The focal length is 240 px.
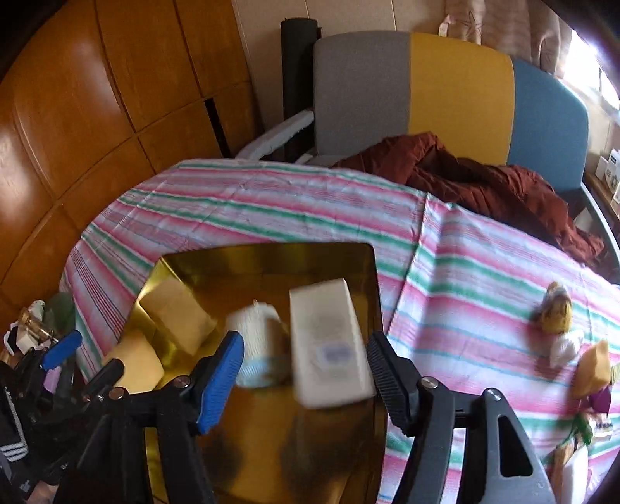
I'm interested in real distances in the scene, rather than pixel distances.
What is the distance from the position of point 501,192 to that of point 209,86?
120.4cm

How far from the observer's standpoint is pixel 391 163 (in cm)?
43.7

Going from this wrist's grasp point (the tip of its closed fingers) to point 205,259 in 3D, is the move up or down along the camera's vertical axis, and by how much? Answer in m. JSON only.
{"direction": "up", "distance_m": 0.050}

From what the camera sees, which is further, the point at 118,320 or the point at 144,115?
the point at 144,115

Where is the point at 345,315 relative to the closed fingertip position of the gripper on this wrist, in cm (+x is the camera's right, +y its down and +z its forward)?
(3.2, -0.1, 5.6)

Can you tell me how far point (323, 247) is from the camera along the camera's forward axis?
24.7 centimetres

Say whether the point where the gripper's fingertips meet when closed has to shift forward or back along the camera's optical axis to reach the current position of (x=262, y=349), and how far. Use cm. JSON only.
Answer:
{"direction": "forward", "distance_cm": 6.6}

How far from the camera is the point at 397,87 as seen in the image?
1.929 ft

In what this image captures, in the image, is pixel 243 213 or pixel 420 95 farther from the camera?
pixel 420 95

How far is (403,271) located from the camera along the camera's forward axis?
26.5 centimetres

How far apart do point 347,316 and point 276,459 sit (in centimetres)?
14.7

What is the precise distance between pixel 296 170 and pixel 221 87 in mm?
909

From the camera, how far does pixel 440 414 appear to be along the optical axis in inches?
2.16

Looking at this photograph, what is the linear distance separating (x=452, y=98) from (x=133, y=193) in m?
1.09

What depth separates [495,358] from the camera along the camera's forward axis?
0.18 metres

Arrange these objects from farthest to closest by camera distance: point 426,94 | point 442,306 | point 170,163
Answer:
point 170,163 > point 426,94 > point 442,306

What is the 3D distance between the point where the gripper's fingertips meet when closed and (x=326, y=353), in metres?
0.05

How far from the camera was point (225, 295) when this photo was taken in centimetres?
28.6

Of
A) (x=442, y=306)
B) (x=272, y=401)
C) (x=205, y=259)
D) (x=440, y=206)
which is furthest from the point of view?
(x=440, y=206)

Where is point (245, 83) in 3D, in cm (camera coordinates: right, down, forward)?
(-32.6, -103.4, 98.4)

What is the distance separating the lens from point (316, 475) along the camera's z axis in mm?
150

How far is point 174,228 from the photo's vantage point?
414 mm

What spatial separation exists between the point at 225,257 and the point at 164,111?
2.934ft

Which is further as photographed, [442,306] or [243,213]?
[243,213]

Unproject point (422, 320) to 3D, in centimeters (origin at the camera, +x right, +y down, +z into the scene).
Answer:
(12.9, 5.4, 23.4)

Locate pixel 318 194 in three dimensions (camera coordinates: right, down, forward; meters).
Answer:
(0.023, -0.128, 0.387)

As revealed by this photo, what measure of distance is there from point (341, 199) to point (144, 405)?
0.37 m
